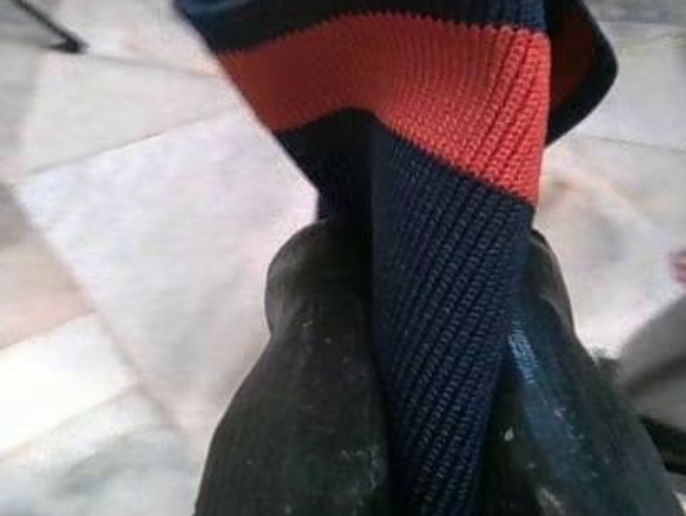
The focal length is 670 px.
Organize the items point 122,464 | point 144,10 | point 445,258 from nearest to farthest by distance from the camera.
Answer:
point 445,258, point 122,464, point 144,10

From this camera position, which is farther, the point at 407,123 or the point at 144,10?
the point at 144,10

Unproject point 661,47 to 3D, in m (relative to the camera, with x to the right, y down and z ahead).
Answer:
(0.479, -0.315, 0.988)

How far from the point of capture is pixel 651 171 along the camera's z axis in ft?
2.936

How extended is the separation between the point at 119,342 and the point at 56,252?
150mm

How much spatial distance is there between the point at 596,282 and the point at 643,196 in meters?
0.148

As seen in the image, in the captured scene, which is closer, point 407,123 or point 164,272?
point 407,123

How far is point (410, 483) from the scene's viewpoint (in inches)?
2.25

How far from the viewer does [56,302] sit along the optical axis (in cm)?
80.1

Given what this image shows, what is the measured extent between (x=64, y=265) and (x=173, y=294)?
141 millimetres

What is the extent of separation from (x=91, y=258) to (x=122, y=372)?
6.13 inches

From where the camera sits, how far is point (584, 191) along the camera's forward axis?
88.0cm

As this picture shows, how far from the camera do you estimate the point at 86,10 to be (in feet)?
3.275

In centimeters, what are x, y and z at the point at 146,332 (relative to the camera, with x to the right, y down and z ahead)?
(-22.9, 8.6, 78.6)

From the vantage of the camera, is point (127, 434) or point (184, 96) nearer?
point (127, 434)

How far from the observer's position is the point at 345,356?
62mm

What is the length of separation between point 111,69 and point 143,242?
0.286m

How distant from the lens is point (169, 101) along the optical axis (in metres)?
0.929

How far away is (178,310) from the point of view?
799 mm

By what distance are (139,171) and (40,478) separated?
387mm

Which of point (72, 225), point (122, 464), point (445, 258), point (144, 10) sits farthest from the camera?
point (144, 10)

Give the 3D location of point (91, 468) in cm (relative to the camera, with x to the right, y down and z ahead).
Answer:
(-26.5, 22.1, 71.4)

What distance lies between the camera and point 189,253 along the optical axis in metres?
0.832
